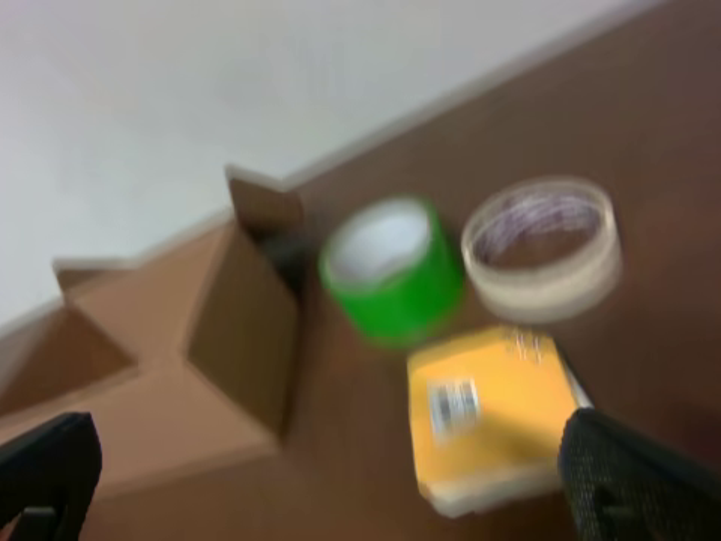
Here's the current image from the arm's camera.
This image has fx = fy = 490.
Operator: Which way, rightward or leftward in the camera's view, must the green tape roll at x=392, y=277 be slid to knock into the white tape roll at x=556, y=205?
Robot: rightward
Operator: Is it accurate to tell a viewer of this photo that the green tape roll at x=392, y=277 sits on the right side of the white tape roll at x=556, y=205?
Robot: no
